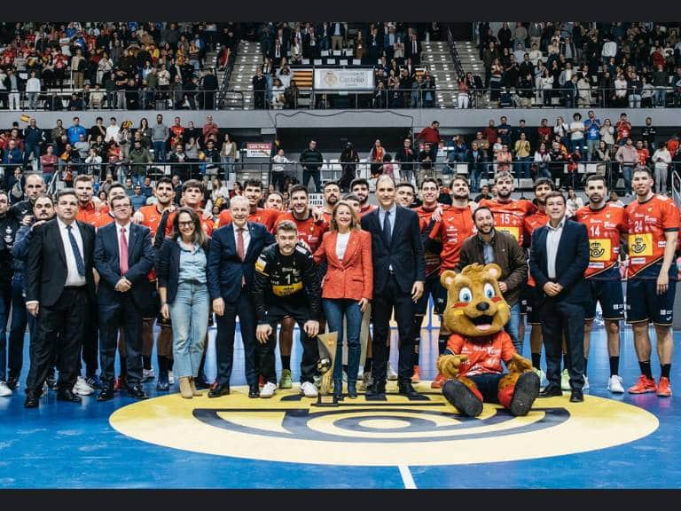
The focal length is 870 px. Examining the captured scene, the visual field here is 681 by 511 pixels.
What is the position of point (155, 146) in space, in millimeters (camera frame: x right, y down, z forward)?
(-4590, -2697, 21578)

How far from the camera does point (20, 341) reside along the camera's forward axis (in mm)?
8430

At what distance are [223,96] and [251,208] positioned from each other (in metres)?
16.8

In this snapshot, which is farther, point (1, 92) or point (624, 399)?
point (1, 92)

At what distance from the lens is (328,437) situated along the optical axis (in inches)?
248

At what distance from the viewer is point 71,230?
786cm

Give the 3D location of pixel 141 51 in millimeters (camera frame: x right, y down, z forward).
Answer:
(-5747, -5875, 25094)

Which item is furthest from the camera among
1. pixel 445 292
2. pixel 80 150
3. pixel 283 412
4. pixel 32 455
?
pixel 80 150

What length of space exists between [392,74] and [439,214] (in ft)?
54.1

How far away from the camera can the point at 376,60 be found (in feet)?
82.4

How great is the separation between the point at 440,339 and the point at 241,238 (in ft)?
7.39

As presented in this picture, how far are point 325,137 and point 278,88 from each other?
227 cm

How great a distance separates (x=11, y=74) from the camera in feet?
80.9

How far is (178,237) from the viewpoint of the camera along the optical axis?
8.06m

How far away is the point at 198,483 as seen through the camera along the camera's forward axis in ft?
16.5

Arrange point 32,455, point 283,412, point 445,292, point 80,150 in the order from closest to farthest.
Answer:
point 32,455 < point 283,412 < point 445,292 < point 80,150

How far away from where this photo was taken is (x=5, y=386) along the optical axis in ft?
27.1

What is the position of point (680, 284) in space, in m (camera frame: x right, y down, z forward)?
(5.52, 0.47, 14.12)

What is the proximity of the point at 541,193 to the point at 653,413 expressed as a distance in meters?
2.40

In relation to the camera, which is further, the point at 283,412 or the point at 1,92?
the point at 1,92

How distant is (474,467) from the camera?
541cm

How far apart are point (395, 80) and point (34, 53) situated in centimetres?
1096
